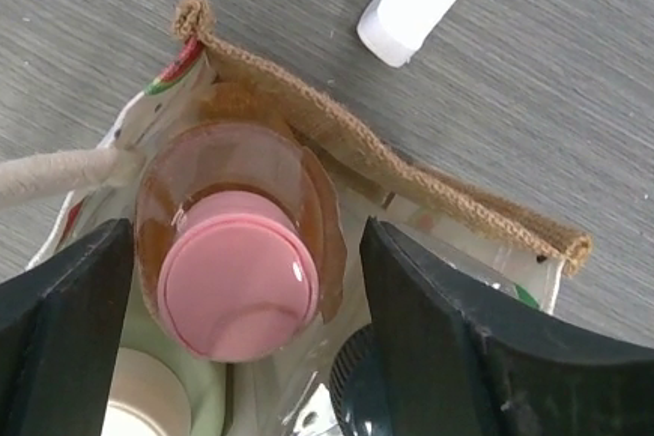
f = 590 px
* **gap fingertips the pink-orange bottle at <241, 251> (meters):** 0.040
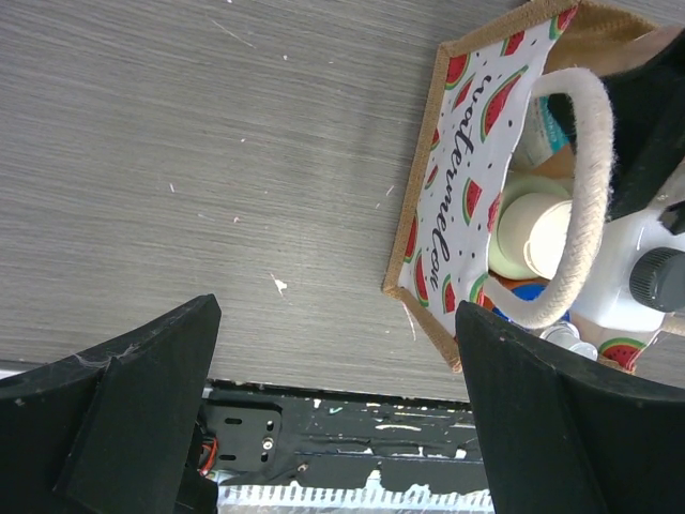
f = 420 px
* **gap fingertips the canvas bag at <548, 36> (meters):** 0.185
